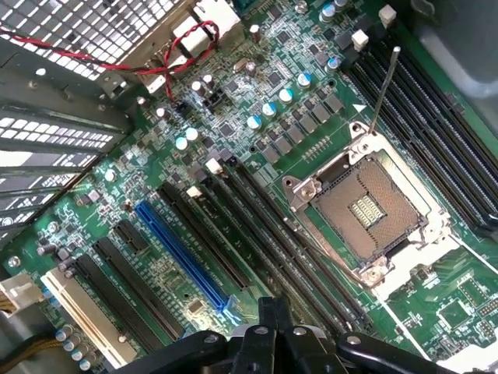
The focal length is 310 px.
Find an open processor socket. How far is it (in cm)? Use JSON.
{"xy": [366, 206], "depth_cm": 20.3}
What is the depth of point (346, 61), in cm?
18.4
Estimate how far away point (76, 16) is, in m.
0.13
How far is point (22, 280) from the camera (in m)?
0.22
